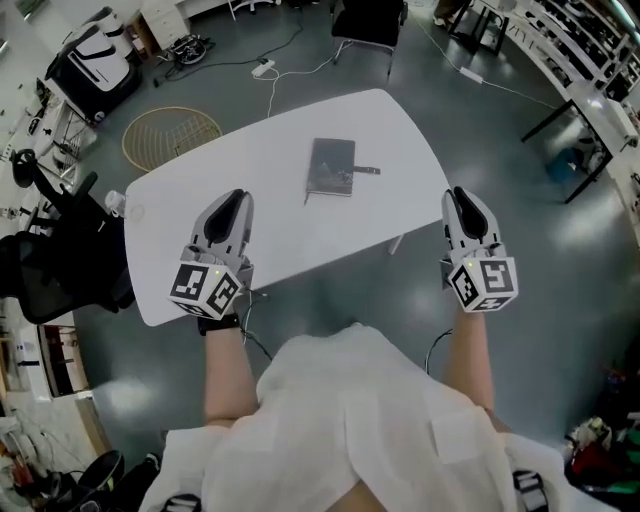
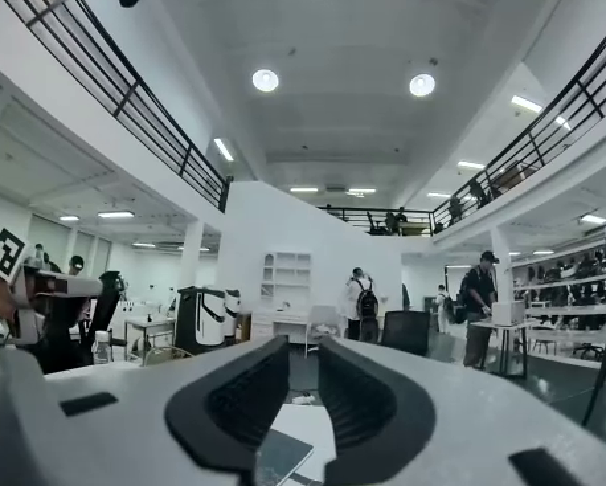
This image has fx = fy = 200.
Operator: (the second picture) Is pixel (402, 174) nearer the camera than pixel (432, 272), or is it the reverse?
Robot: Pixel (432, 272).
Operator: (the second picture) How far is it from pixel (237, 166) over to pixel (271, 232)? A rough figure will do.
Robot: Approx. 15 ft.
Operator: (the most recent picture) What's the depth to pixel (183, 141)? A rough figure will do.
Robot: Approx. 11 ft.
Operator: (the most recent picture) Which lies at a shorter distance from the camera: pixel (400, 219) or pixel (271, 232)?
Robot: Pixel (271, 232).
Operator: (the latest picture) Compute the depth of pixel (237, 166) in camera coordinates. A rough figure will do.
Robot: Approx. 24 ft.
